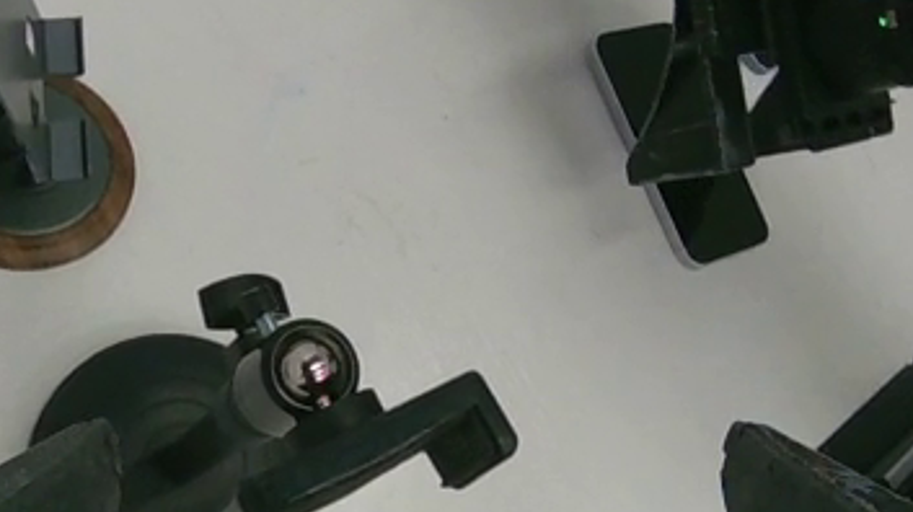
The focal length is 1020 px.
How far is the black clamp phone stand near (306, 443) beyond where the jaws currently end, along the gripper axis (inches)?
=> Approx. 2.1 inches.
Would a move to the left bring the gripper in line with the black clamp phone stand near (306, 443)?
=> yes
